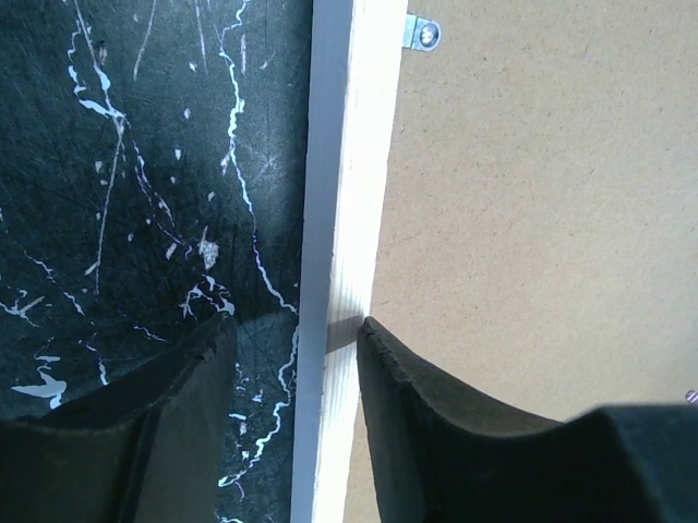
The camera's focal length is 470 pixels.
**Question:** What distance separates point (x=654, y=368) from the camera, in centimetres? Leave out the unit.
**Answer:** 31.7

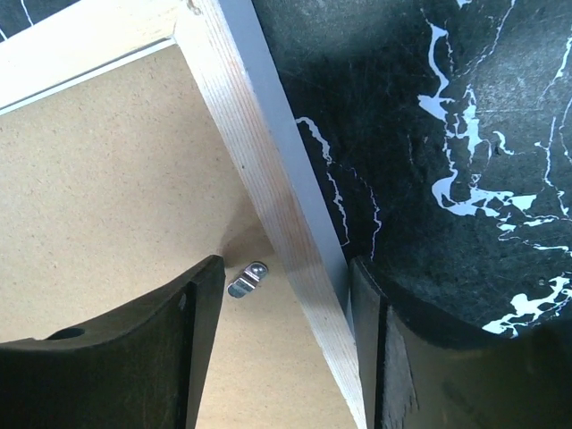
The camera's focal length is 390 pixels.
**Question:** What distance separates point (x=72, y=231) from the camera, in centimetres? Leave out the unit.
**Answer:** 17.6

